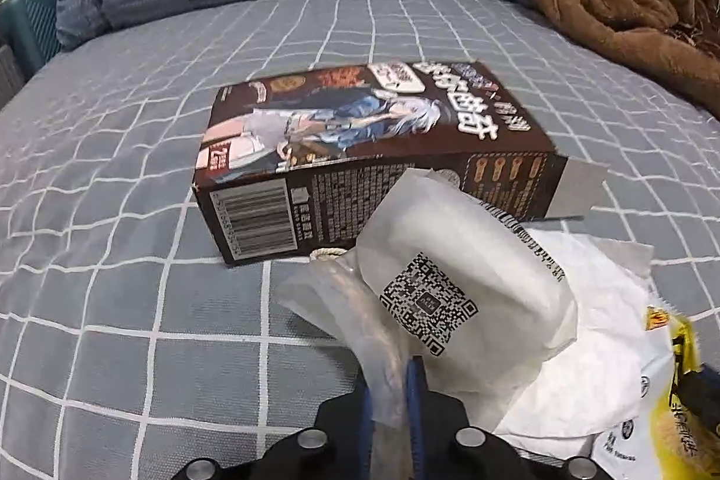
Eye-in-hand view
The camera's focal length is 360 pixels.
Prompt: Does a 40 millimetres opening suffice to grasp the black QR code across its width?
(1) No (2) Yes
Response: 2

